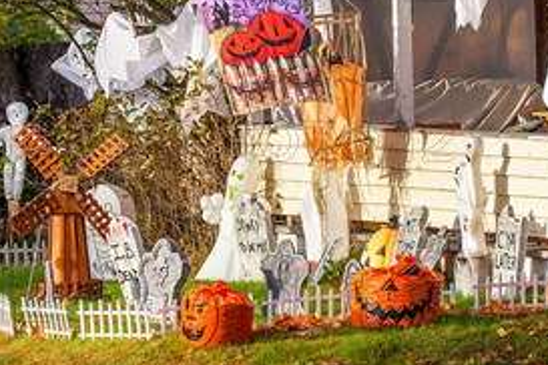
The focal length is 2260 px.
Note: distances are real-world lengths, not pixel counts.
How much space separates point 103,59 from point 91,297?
2313mm

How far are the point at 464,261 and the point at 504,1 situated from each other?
202 inches

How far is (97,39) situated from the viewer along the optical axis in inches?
864

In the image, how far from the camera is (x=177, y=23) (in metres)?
19.7

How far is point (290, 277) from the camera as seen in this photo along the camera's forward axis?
54.2ft

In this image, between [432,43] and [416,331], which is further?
[432,43]

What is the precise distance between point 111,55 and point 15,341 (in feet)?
12.5

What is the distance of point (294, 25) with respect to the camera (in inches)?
726

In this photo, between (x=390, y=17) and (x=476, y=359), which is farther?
(x=390, y=17)

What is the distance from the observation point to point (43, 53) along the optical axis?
2776cm

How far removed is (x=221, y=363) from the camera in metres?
15.1

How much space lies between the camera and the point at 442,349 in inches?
596

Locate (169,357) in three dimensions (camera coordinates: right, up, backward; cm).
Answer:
(-71, -120, -1552)

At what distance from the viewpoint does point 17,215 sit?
1814 centimetres

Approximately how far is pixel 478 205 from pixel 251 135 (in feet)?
12.2

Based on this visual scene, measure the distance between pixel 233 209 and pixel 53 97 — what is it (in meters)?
9.05

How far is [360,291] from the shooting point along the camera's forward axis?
1596 centimetres

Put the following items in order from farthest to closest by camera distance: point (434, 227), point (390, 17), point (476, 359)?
point (390, 17)
point (434, 227)
point (476, 359)

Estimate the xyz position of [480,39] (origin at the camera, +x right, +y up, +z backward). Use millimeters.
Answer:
(1991, 1384, -21754)

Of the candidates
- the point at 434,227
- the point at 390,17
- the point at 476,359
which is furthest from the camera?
the point at 390,17

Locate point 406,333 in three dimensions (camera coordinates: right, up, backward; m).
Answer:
(0.91, -1.04, -15.48)

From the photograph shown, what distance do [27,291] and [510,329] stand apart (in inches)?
219
